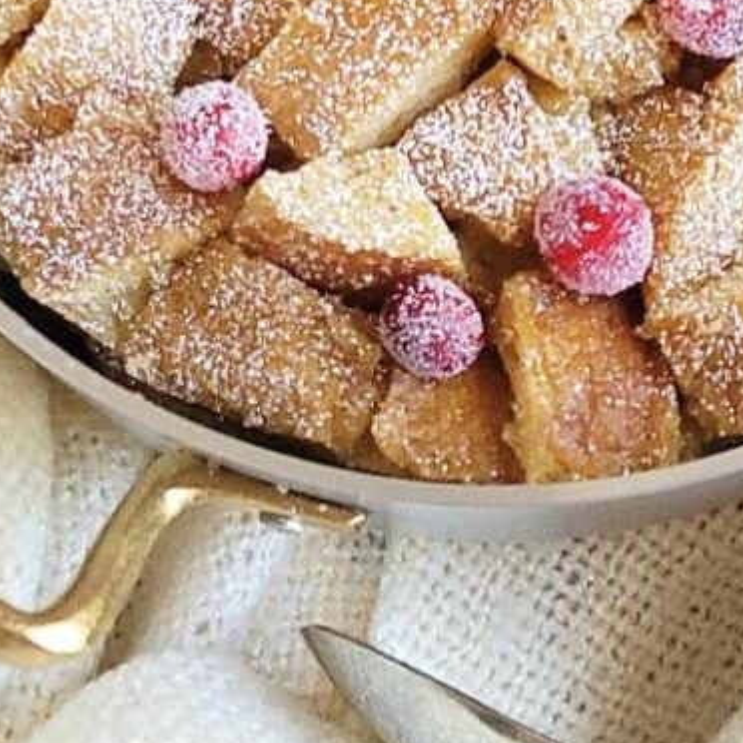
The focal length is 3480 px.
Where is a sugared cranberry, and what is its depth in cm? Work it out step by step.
Location: (594, 234)
Edge pixels: (556, 184), (634, 288)
Size in pixels = √((634 − 556)² + (288 − 184)²) = 130 px
Actual size ≈ 2.2 cm
Distance from the camera = focal length × actual size / size in pixels = 3480 × 2.2 / 130 = 58.9 cm
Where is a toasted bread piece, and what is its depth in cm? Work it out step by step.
Location: (258, 350)
Edge pixels: (146, 300), (378, 400)
Size in pixels = √((378 − 146)² + (400 − 300)²) = 253 px
Actual size ≈ 4.2 cm
Distance from the camera = focal length × actual size / size in pixels = 3480 × 4.2 / 253 = 57.8 cm
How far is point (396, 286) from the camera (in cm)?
58.5
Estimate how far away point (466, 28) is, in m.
0.596
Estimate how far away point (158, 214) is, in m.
0.585
